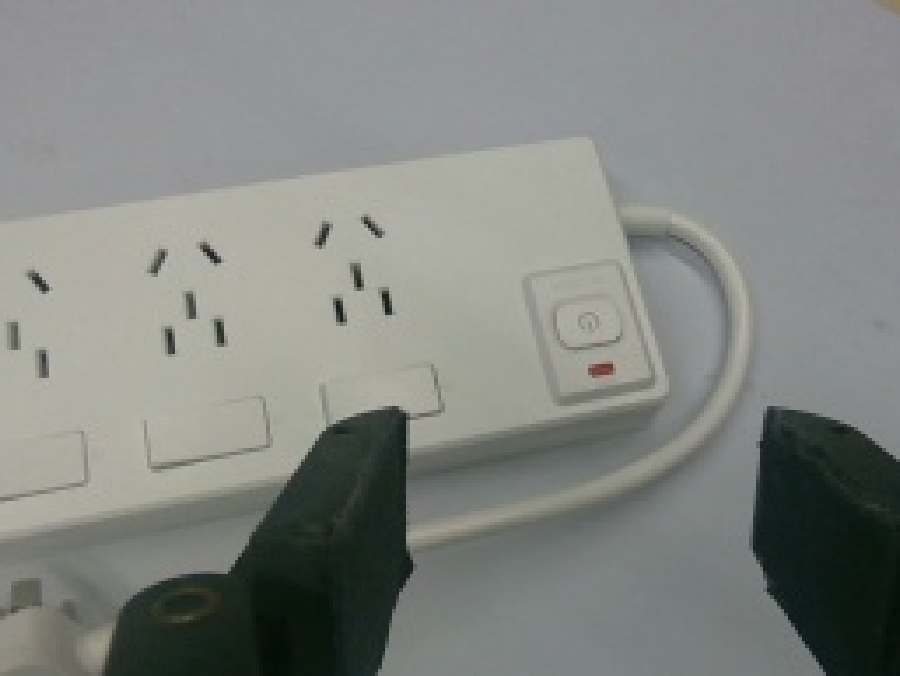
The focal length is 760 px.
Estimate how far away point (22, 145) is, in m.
0.232
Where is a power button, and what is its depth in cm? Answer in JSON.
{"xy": [590, 320], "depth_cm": 20.3}
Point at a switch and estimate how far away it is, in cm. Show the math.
Location: (218, 429)
Endpoints: (149, 445), (269, 421)
Apparent size = sqrt((269 - 149)**2 + (445 - 421)**2) = 122 px
Physical size ~ 2.9 cm
Distance from the camera = focal length * physical size / apparent size = 760 * 2.9 / 122 = 18.1 cm
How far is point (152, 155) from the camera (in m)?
0.235
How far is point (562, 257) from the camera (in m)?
0.211
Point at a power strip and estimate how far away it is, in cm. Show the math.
Location: (85, 373)
Endpoints: (195, 197), (242, 509)
Apparent size = sqrt((242 - 195)**2 + (509 - 197)**2) = 316 px
Physical size ~ 8.6 cm
Distance from the camera = focal length * physical size / apparent size = 760 * 8.6 / 316 = 20.7 cm
